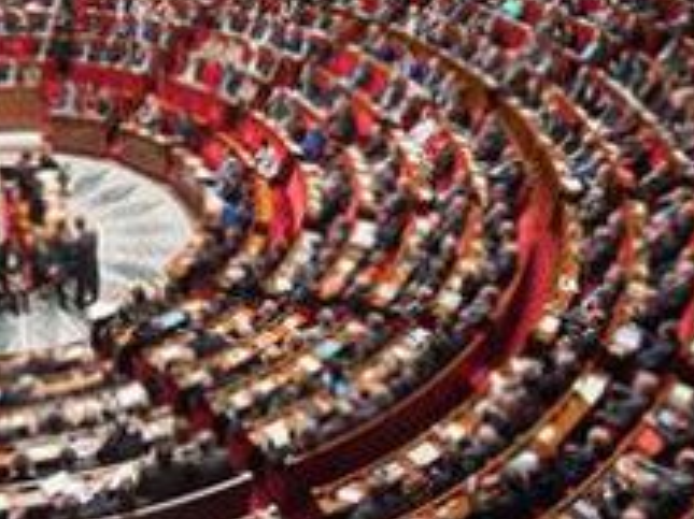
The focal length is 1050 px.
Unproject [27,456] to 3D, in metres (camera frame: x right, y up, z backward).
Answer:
(-3.00, -1.84, -9.68)

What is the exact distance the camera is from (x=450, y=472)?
9.24 meters

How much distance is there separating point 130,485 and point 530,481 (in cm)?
330

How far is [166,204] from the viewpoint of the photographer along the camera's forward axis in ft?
55.3

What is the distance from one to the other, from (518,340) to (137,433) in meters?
4.16

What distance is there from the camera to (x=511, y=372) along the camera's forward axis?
1015 cm

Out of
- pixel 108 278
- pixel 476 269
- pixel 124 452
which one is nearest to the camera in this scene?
pixel 124 452

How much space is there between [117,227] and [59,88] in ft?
10.7

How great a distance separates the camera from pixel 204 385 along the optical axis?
10700 millimetres

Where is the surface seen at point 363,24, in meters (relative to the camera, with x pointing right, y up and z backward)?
(0.24, 4.01, -17.74)

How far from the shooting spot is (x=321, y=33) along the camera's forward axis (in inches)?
693

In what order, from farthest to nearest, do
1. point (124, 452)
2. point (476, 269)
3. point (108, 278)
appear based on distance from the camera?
point (108, 278), point (476, 269), point (124, 452)

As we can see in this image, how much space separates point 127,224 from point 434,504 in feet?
29.4

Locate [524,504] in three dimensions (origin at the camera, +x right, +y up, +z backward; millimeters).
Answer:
(1348, -1911, -8810)

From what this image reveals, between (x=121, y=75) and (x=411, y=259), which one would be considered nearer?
(x=411, y=259)

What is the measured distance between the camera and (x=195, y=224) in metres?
16.5

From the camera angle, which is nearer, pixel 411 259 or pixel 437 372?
pixel 437 372

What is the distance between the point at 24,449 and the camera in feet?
32.2

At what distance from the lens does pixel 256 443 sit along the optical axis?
962cm

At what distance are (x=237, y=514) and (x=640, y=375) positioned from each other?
3706 mm

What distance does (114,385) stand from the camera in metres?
11.4

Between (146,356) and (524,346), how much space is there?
4027mm
